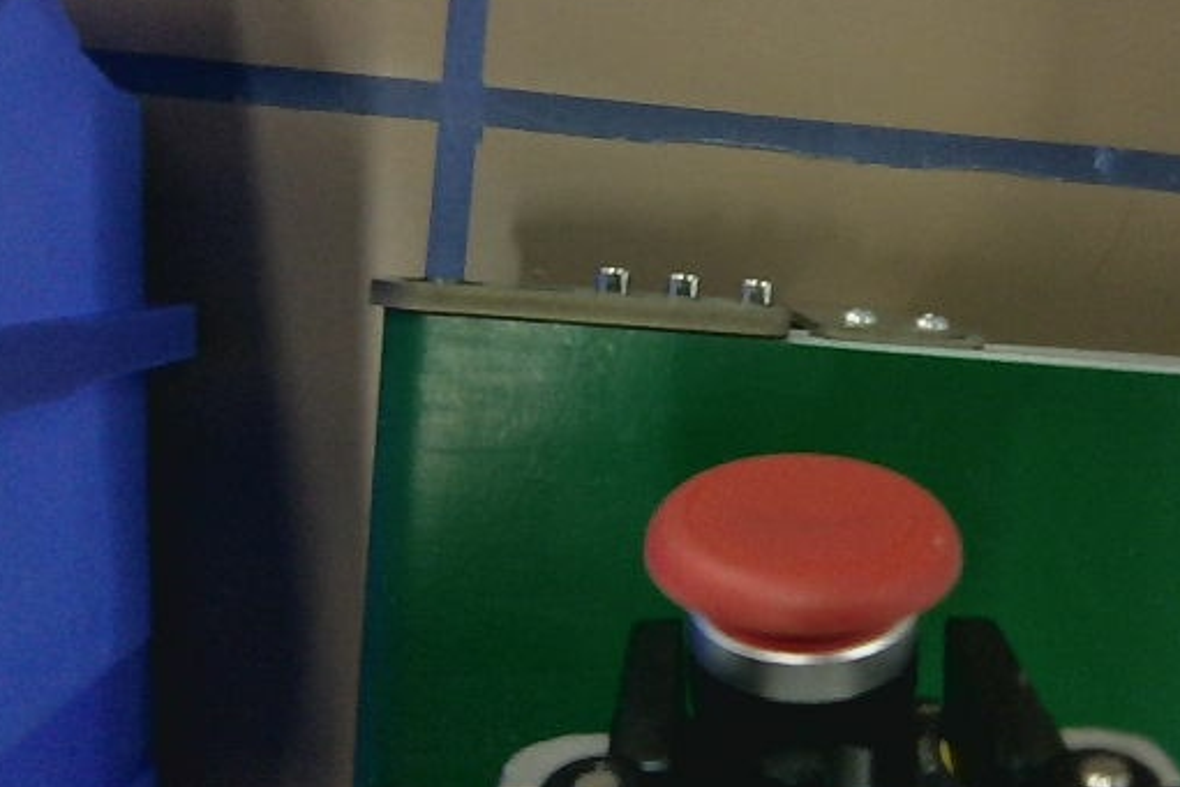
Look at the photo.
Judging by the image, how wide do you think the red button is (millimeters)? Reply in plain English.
I'd put it at 43 mm.
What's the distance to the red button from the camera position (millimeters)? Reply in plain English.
143 mm or so.
